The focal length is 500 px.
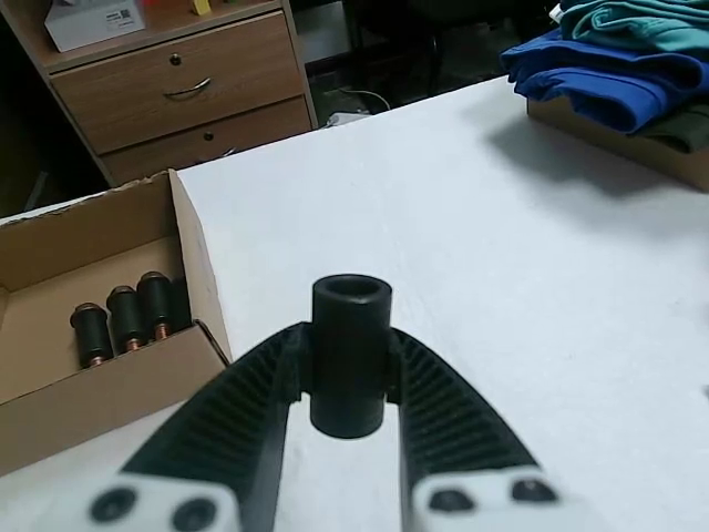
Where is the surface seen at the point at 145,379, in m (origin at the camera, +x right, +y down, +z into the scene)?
(-0.101, 0.059, 0.249)

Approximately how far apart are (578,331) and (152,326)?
0.233m

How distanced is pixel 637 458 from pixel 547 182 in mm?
183

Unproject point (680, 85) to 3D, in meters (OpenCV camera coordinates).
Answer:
(0.177, -0.094, 0.269)

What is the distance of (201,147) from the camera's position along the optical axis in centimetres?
108.1

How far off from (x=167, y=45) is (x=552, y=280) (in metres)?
0.884

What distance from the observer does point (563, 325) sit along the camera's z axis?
0.260m

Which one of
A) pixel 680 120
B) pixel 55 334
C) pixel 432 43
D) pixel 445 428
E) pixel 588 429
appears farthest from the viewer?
pixel 432 43

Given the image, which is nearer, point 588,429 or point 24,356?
point 588,429

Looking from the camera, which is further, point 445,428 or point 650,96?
point 650,96

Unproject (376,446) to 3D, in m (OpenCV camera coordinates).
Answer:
(0.012, 0.087, 0.235)

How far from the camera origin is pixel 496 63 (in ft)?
5.100

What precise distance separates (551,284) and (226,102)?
35.16 inches

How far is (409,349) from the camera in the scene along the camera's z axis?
12.7 cm

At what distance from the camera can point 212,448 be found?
0.087m

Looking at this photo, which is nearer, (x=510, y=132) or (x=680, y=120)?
(x=680, y=120)

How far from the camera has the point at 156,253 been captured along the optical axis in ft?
1.161

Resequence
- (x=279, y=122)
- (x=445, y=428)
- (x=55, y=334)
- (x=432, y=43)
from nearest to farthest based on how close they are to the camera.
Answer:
1. (x=445, y=428)
2. (x=55, y=334)
3. (x=279, y=122)
4. (x=432, y=43)

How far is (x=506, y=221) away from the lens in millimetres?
317

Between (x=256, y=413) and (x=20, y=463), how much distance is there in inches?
9.04

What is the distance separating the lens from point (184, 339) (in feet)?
0.792

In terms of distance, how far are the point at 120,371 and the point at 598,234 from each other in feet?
0.889

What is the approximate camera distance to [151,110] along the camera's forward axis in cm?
99.7
